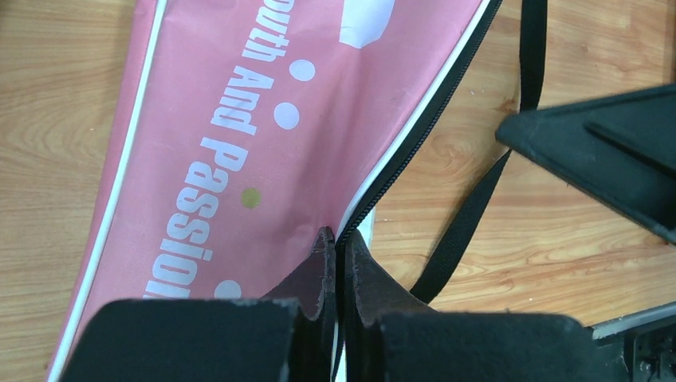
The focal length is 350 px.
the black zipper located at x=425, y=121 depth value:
13.7 centimetres
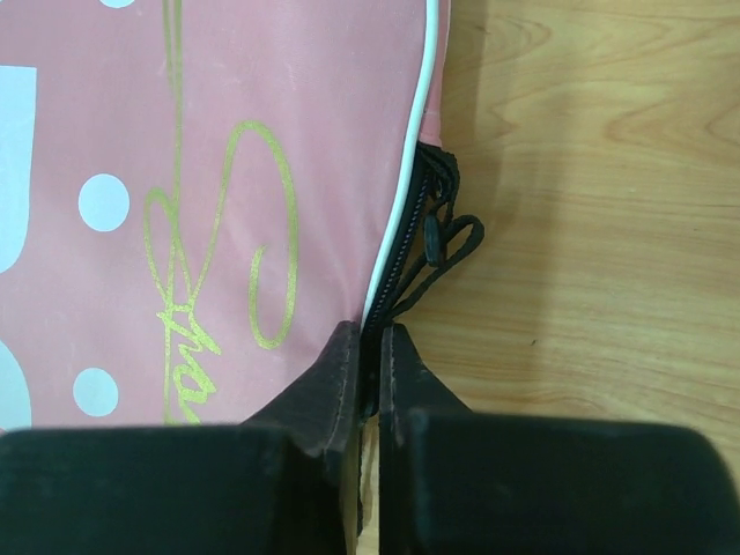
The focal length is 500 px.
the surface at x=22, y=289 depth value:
20.2 centimetres
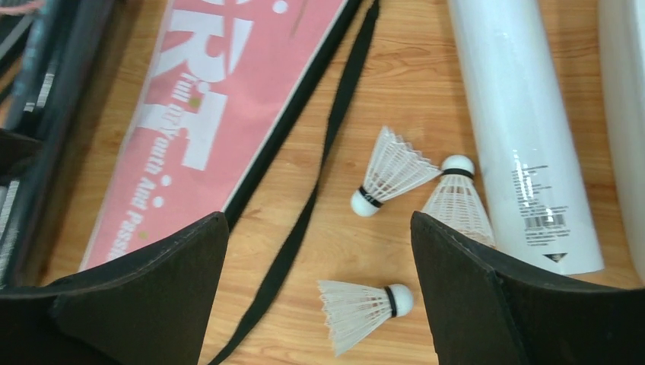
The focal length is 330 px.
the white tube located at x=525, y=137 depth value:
24.0 centimetres
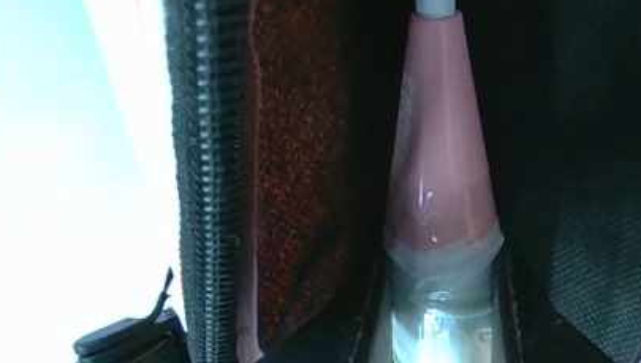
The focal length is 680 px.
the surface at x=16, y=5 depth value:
60.6 centimetres
